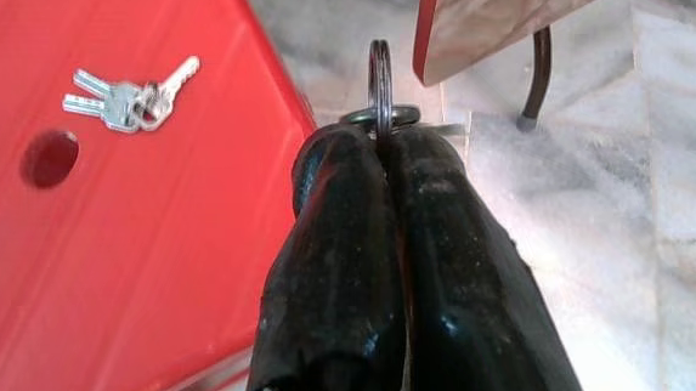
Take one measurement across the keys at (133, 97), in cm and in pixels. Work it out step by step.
Real size ≈ 6.4 cm
Opposite edges: (63, 106), (176, 92)
Size in pixels = √((176 − 63)² + (106 − 92)²) = 114 px
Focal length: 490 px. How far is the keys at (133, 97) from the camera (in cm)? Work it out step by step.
Depth = focal length × real size / size in pixels = 490 × 6.4 / 114 = 27.5 cm
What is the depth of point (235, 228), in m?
0.25
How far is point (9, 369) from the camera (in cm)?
22.7
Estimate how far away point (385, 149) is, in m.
0.09
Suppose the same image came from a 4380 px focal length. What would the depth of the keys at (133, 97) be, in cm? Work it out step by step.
Depth = focal length × real size / size in pixels = 4380 × 6.4 / 114 = 245.9 cm
